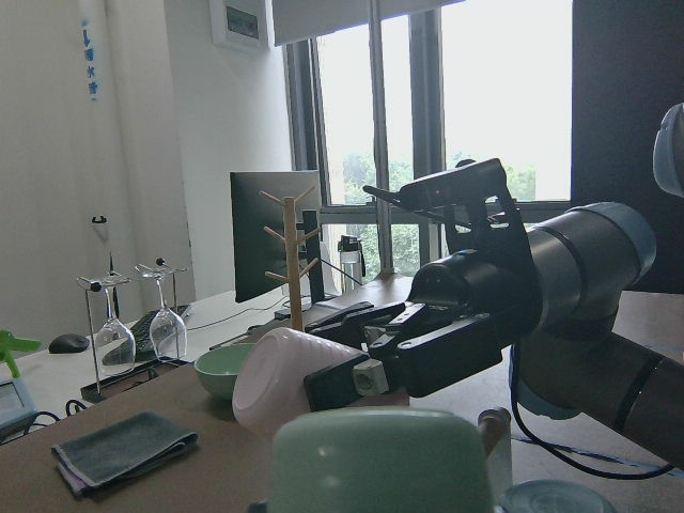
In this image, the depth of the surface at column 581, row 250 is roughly 35.1 centimetres.
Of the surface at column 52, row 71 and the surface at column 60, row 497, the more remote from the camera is the surface at column 52, row 71.
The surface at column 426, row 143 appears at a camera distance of 286.7 centimetres.
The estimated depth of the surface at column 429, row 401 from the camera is 71.7 centimetres.
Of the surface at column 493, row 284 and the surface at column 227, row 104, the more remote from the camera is the surface at column 227, row 104.
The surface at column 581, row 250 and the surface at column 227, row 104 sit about 262.3 centimetres from each other.
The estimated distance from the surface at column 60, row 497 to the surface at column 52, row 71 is 264.1 centimetres.
